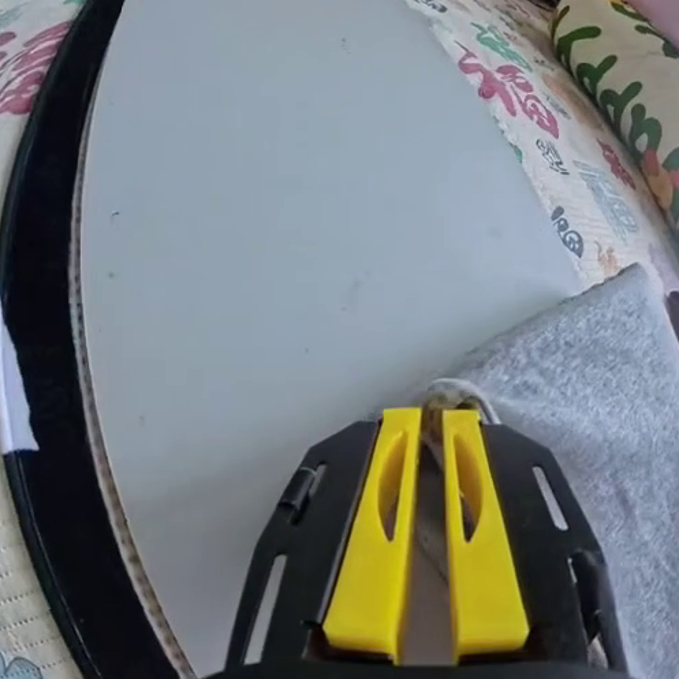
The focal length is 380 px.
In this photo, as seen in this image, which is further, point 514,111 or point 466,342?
point 514,111

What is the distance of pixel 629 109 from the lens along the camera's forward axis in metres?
0.87

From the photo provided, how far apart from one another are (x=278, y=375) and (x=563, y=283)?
41.5 centimetres

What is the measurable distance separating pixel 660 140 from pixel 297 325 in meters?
1.22

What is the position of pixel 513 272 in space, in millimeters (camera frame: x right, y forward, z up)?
(209, 438, 88)

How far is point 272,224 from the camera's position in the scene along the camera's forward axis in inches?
13.88

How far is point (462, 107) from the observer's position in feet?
1.89

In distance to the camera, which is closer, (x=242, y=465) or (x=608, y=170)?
(x=242, y=465)

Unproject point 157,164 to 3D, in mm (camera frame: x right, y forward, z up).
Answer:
(-181, 342, 170)

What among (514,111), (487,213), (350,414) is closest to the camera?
(350,414)

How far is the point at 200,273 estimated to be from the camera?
312 millimetres

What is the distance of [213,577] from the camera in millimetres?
226

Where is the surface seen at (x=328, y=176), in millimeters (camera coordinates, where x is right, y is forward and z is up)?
(-17, 400, 173)

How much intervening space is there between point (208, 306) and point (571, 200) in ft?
2.14

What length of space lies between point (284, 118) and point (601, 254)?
55.8 centimetres

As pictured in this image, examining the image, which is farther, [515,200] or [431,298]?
[515,200]

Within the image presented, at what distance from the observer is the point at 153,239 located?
0.31 metres

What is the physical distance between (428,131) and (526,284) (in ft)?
0.86

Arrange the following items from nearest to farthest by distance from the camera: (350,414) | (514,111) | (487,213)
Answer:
(350,414)
(487,213)
(514,111)

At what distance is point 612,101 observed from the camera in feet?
3.01

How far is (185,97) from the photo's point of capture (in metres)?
0.39

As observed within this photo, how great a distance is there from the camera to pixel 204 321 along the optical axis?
0.976 ft

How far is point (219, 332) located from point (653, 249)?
3.173 feet
